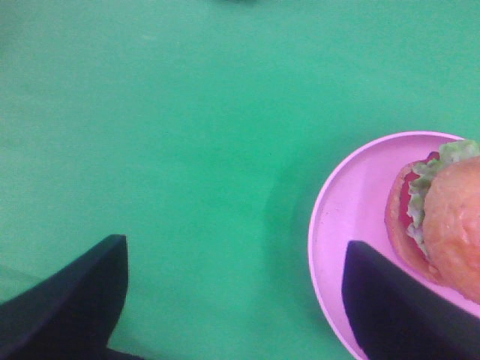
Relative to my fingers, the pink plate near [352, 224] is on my right.
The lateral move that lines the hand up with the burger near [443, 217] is 13.2 cm to the right.
